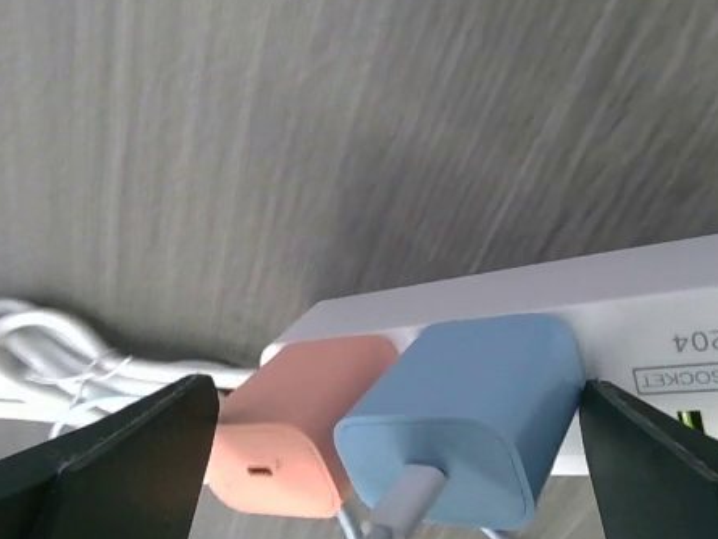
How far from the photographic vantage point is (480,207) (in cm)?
17.6

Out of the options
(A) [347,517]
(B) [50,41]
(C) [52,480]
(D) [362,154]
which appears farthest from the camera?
(A) [347,517]

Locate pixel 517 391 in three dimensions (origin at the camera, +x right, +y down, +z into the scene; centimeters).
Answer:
(3.0, 2.3, 11.8)

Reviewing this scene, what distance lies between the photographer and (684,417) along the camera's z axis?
0.13 m

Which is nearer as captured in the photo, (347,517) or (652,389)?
(652,389)

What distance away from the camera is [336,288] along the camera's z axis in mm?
213

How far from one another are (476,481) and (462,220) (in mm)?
85

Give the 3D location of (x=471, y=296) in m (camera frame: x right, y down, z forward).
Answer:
(0.031, 0.007, 0.169)

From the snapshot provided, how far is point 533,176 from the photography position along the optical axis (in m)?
0.17

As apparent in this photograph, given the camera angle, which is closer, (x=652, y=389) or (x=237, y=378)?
(x=652, y=389)

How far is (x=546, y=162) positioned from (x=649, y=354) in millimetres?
57

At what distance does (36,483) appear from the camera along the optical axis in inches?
3.19

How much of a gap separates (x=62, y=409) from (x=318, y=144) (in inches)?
6.48

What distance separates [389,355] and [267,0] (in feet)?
0.35

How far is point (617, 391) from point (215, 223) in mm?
151

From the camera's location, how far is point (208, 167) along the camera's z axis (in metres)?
0.22

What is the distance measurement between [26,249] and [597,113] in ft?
0.81

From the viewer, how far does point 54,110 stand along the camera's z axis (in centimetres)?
24.5

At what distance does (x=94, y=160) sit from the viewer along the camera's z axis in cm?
24.6

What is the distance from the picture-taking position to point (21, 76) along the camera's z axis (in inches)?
9.70

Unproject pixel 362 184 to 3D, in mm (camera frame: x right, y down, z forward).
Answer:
(1, -25, 192)

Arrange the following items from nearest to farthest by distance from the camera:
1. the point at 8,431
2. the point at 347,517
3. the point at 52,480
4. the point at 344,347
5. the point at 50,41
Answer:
the point at 52,480 < the point at 344,347 < the point at 50,41 < the point at 347,517 < the point at 8,431

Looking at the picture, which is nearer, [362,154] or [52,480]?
[52,480]
